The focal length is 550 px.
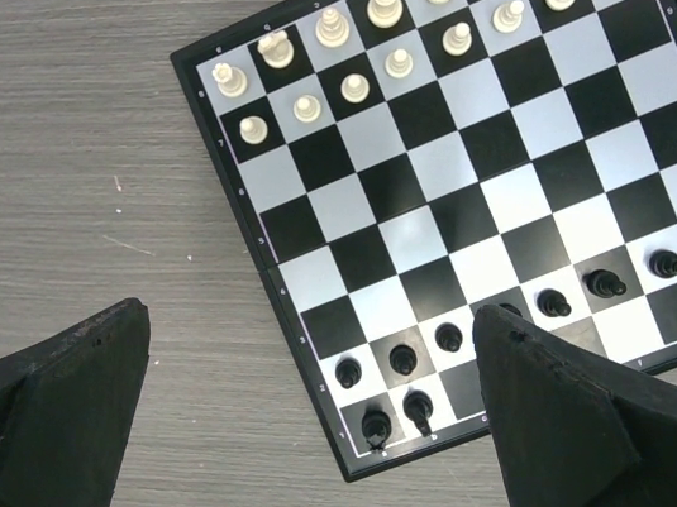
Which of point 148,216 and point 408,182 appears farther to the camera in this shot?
point 148,216

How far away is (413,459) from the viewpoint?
0.333 meters

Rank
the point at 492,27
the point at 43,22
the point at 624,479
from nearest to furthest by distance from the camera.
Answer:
the point at 624,479
the point at 492,27
the point at 43,22

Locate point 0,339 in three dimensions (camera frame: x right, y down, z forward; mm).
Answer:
(-229, 58, 360)

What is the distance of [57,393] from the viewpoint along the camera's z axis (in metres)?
0.095

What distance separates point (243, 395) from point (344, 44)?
22.6 centimetres

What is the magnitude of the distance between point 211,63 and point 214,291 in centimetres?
14.0

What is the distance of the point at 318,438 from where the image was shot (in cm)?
35.2

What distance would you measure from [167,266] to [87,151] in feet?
0.298

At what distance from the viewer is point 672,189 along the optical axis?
0.312 meters

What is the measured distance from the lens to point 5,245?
35.5 centimetres

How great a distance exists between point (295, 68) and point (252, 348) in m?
0.175

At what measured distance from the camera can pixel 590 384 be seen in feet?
0.291

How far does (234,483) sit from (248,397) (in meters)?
0.059

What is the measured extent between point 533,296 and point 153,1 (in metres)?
0.293

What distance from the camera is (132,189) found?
1.137 feet

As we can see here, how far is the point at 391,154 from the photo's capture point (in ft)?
1.048

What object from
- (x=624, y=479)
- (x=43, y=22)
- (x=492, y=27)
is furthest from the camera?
(x=43, y=22)

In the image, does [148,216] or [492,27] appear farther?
[148,216]

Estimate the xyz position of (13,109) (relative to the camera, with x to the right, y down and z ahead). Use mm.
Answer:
(-213, -95, 347)

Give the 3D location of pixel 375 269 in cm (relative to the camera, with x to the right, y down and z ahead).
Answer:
(2.1, 1.0, 32.5)

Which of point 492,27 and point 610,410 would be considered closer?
point 610,410

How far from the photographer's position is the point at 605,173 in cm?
31.3
